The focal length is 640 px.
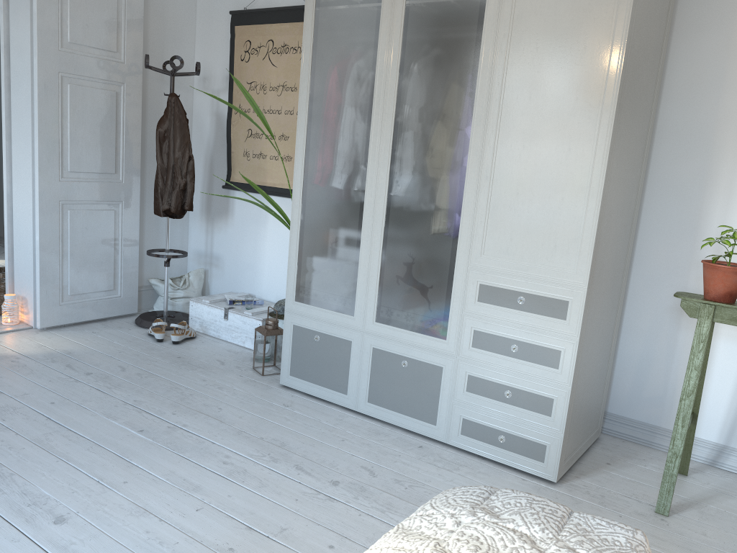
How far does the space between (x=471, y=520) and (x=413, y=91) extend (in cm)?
477

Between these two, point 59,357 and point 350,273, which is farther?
point 350,273

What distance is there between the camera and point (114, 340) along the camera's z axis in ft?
12.2

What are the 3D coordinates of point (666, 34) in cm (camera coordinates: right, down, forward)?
(121, -103, 258)

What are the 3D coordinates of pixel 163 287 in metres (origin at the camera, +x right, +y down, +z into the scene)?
(-1.40, 0.00, 4.36)

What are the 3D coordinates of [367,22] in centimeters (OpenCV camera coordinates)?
(-1, -225, 541)

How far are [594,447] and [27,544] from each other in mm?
2226

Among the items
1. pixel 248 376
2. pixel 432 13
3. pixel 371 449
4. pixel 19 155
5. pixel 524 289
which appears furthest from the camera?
pixel 432 13

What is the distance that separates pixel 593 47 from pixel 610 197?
53 centimetres

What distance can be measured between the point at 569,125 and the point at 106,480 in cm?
204

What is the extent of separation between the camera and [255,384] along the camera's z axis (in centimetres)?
322

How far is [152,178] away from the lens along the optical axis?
4290 mm

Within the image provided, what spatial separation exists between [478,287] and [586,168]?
2.01 feet

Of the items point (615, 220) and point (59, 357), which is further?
point (59, 357)

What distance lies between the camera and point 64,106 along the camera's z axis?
3.63 m

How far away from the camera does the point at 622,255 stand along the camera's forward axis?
268 centimetres

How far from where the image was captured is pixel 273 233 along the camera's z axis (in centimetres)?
415

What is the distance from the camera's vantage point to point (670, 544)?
212cm

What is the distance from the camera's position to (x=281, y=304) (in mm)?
3660

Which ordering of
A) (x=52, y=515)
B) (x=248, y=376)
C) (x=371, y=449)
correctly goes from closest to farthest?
(x=52, y=515) < (x=371, y=449) < (x=248, y=376)

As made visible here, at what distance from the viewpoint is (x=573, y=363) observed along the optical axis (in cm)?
236

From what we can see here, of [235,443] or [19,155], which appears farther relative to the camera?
[19,155]

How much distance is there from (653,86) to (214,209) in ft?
9.58
